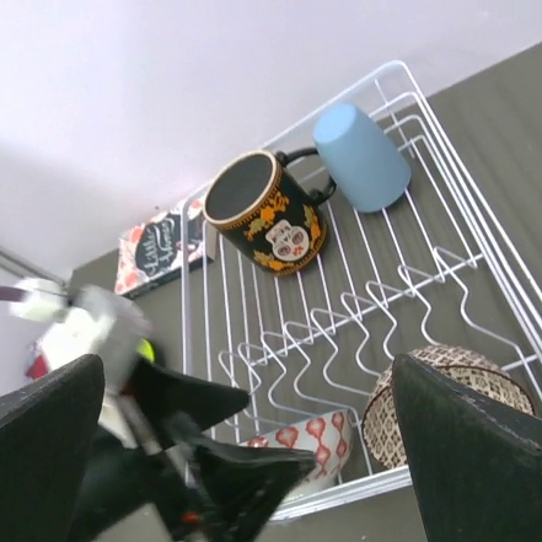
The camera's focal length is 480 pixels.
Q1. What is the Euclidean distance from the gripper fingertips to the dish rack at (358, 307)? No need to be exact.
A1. I estimate 15 inches.

